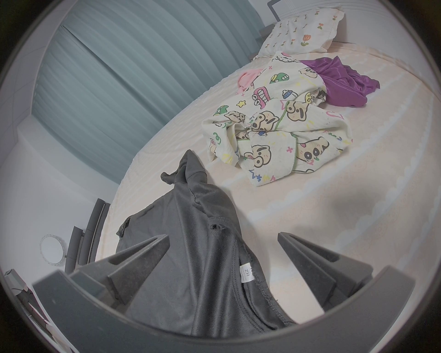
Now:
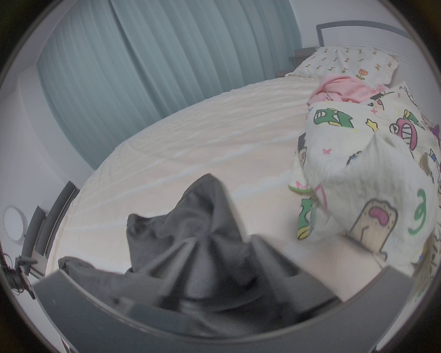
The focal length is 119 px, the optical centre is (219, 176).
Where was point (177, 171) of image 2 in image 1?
[176, 155]
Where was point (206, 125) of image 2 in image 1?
[190, 126]
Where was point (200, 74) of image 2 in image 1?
[183, 80]
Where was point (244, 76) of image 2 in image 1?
[221, 70]
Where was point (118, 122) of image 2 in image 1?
[129, 138]
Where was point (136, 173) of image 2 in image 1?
[156, 165]
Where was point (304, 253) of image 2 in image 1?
[210, 164]
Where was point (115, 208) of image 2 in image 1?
[149, 184]
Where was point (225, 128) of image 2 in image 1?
[198, 125]
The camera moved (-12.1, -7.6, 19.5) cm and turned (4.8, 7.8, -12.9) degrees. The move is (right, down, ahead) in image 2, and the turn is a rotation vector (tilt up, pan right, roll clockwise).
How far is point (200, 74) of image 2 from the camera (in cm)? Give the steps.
In image 1: (183, 80)
Lens distortion: too large to triangulate
Depth ≈ 87.1 cm
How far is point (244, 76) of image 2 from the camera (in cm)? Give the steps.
In image 1: (221, 70)
Lens distortion: too large to triangulate
Depth ≈ 90.6 cm
